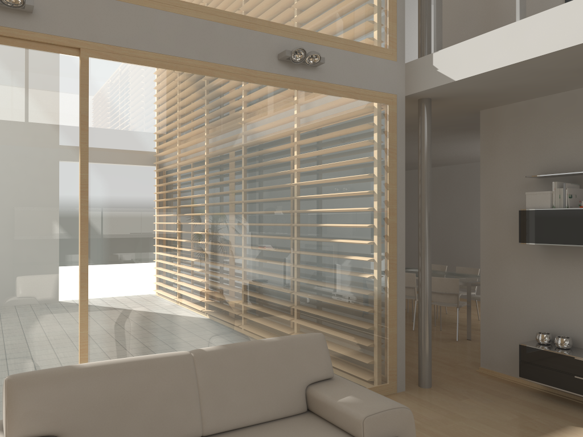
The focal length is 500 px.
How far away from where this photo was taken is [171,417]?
8.36ft

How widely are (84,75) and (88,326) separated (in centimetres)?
159

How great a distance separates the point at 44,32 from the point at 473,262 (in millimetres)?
8740

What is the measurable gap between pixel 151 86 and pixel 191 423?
216cm

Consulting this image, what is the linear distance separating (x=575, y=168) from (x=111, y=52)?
12.7 ft

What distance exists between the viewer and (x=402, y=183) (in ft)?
15.1

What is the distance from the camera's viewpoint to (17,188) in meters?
3.03

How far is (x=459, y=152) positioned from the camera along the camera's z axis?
8469 millimetres

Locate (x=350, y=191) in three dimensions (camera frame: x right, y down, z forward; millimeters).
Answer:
(502, -230, 4301)

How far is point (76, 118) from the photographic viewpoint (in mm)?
3205

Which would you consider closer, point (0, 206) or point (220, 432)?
point (220, 432)

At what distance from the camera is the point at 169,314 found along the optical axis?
11.4 feet

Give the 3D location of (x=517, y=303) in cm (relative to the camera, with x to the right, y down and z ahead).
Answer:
(218, 82, 487)

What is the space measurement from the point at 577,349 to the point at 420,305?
133 centimetres

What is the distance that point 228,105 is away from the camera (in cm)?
372

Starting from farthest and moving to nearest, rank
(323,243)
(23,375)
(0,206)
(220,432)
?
(323,243), (0,206), (220,432), (23,375)

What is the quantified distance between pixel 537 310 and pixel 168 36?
3962mm

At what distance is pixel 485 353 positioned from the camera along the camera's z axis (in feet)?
17.0

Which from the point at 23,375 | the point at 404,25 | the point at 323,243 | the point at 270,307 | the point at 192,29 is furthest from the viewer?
the point at 404,25

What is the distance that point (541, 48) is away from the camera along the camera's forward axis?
137 inches

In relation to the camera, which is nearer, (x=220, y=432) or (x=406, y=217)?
(x=220, y=432)

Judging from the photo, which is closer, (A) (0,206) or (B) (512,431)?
(A) (0,206)

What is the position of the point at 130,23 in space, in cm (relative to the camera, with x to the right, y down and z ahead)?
(-107, -130, 335)
